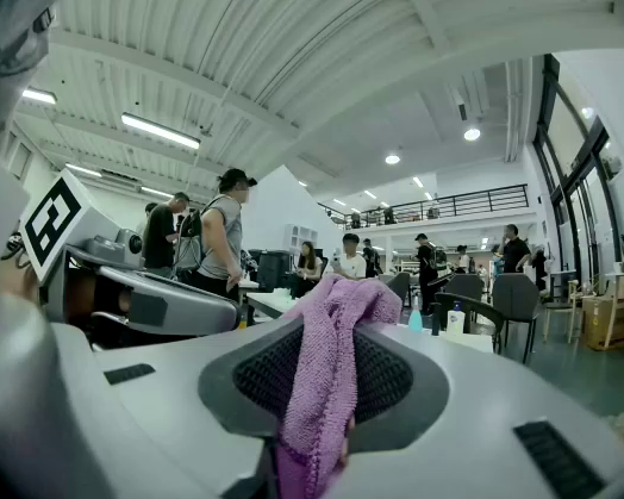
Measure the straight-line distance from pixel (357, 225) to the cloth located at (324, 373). 23.5 feet
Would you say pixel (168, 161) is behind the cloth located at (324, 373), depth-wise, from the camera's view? yes
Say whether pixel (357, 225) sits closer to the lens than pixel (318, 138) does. no
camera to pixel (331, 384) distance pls 0.3 feet
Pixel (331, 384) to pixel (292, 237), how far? 14.7 feet
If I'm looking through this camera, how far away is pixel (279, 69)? 4.2 feet
